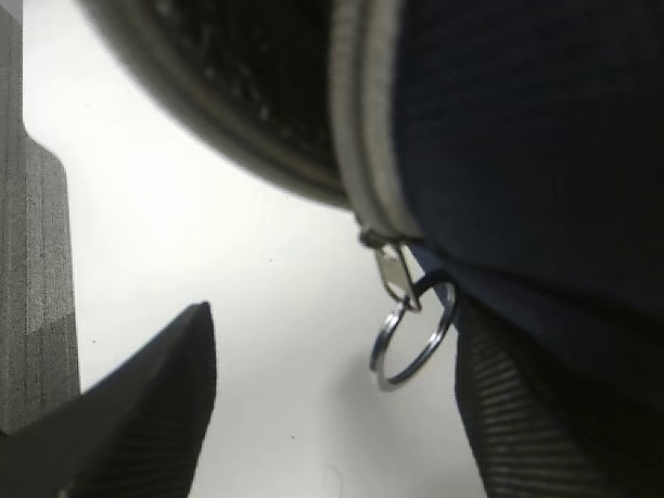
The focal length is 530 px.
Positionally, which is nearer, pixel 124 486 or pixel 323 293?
pixel 124 486

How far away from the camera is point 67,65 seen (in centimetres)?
32.2

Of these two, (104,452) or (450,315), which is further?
(450,315)

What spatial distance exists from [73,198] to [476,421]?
22.9 cm

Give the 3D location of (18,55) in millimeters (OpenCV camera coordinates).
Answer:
(-203, -126, 346)

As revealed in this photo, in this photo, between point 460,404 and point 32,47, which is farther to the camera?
point 32,47

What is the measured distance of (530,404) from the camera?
0.082m

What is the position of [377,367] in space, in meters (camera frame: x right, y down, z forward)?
(0.015, 0.039, 0.179)

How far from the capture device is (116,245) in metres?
0.241

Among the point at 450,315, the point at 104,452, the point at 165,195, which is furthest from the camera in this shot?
the point at 165,195

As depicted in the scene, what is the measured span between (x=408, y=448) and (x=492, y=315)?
0.076 meters

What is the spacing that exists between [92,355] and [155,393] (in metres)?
0.148

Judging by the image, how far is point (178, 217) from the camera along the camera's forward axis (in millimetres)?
238

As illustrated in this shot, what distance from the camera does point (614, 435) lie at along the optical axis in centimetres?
7.0

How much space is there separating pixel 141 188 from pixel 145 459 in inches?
7.58

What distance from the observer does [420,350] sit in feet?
0.580

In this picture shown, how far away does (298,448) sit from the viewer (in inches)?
6.92

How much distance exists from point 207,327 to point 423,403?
85mm

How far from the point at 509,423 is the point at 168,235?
17.9cm

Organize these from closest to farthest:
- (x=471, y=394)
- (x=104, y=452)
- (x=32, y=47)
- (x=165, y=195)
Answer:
1. (x=104, y=452)
2. (x=471, y=394)
3. (x=165, y=195)
4. (x=32, y=47)

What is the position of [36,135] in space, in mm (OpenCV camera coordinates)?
(-164, -63, 298)

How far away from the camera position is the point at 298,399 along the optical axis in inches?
7.20

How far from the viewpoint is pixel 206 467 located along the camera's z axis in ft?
0.598
